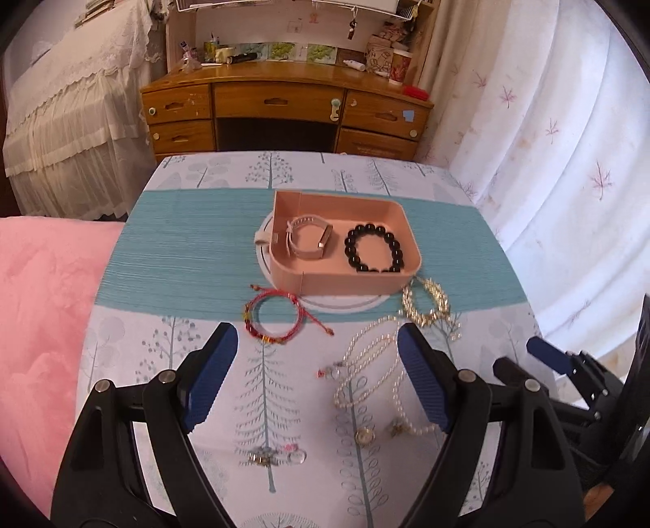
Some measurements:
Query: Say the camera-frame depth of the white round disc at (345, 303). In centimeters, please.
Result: approx. 28.5 cm
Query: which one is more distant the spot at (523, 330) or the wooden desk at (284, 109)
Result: the wooden desk at (284, 109)
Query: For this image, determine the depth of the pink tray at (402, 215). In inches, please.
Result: approx. 13.0 in
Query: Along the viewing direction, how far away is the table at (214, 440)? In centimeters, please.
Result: approx. 17.2 cm
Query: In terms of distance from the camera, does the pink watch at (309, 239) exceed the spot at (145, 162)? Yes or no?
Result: no
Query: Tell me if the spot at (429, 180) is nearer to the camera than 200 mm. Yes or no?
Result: no
